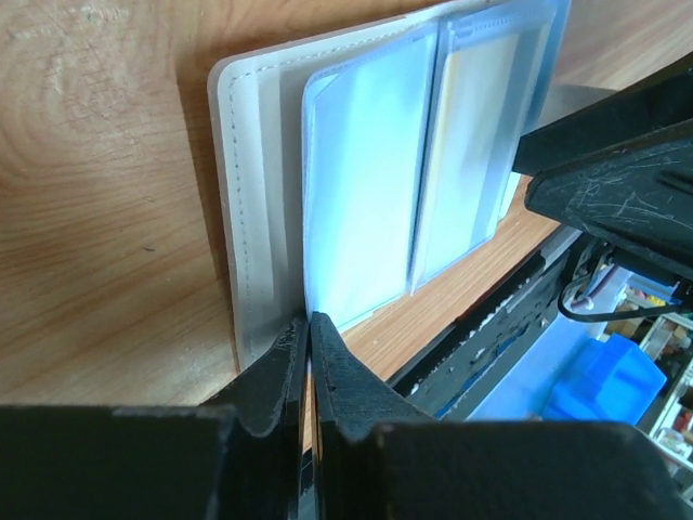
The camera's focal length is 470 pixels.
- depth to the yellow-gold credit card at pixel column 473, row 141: 16.7 centimeters
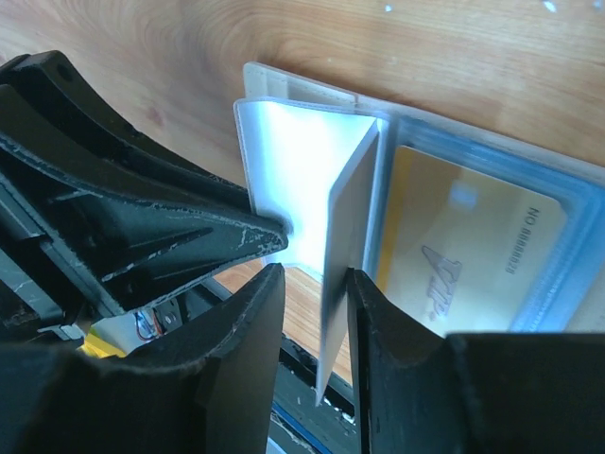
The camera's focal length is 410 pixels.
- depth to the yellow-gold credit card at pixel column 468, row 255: 13.6 centimeters
